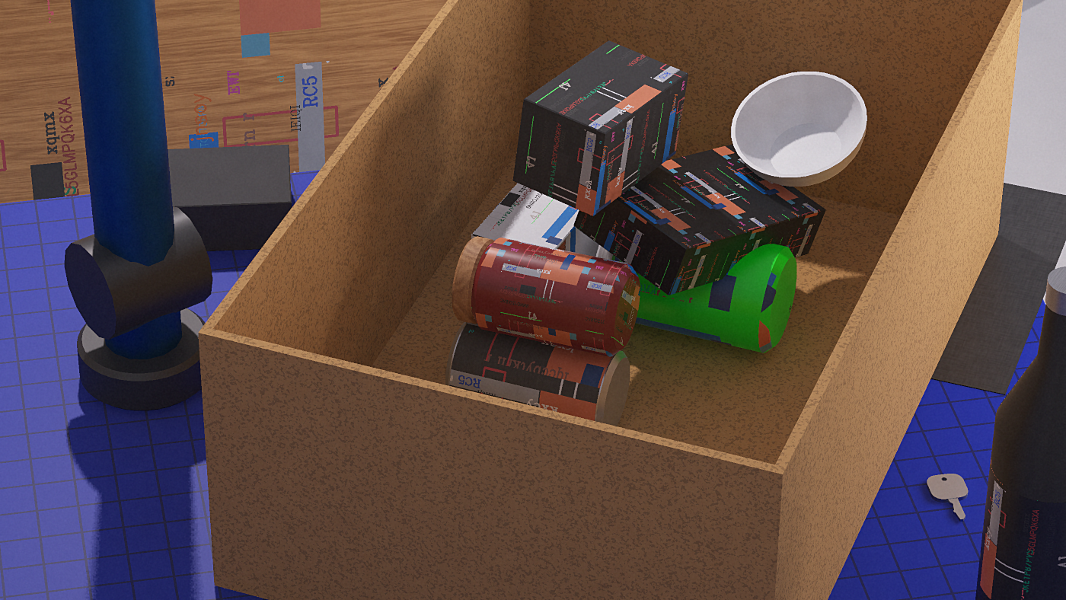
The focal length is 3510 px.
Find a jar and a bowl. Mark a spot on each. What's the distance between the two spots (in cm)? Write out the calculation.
Jar: pixel (547, 295), depth ≈ 248.7 cm
Bowl: pixel (799, 128), depth ≈ 269.5 cm
Difference across the image ≈ 23.4 cm
Depth difference = 269.5 − 248.7 = 20.8 cm
Total distance = √(difference across the image² + depth difference²) = √(23.4² + 20.8²) = 31.3 cm
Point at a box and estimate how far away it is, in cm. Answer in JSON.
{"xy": [599, 127], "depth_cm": 249.4}
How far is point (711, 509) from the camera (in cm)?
221.8
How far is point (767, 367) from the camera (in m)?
2.619
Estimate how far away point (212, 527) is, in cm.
239.1
